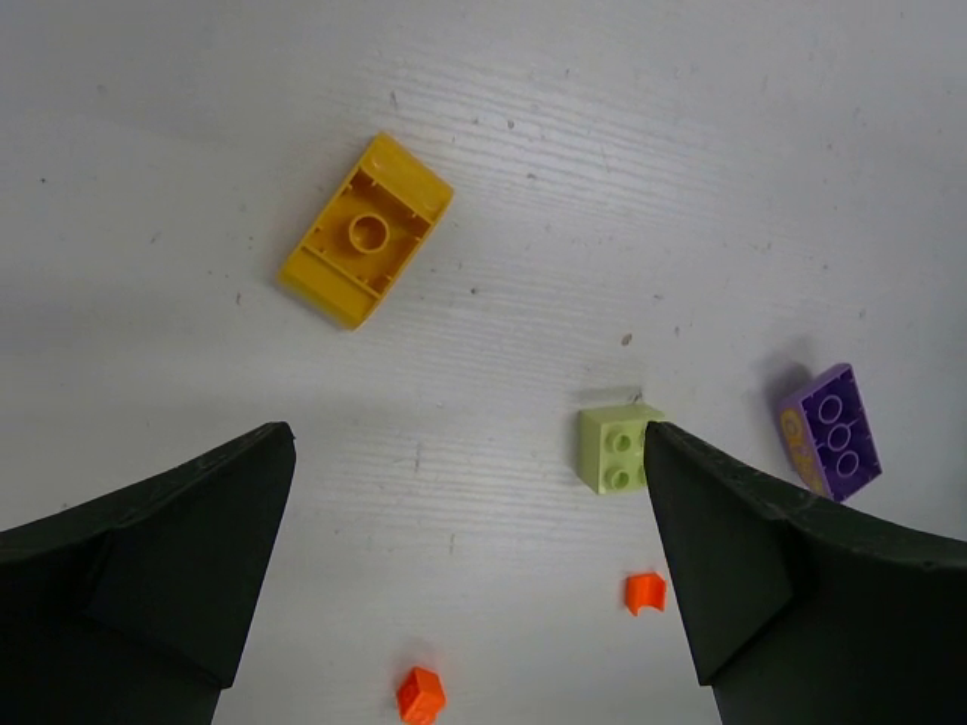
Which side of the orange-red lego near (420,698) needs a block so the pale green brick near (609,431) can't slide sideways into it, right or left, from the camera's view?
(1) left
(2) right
2
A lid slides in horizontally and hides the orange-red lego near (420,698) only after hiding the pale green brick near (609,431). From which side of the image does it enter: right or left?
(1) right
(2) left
1
